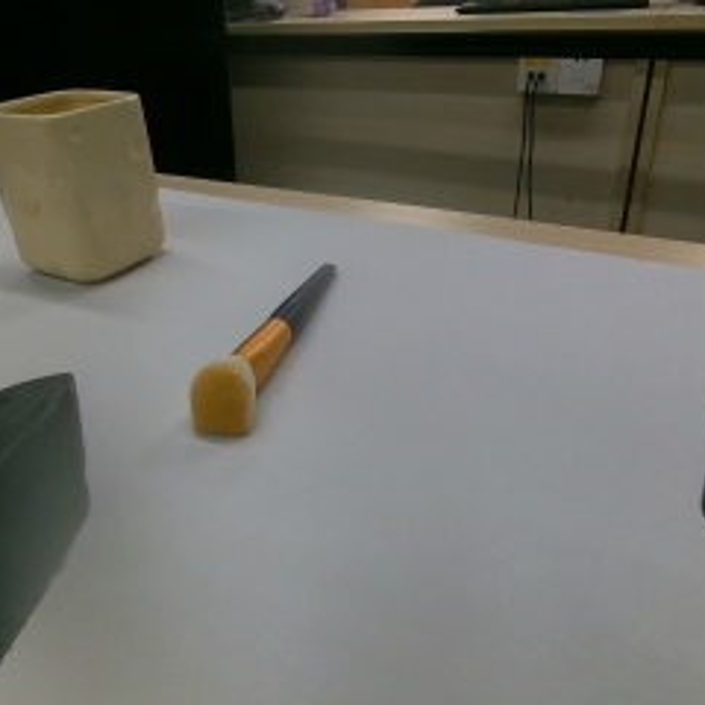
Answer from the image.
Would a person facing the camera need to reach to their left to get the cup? No.
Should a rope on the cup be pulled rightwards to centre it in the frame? Yes.
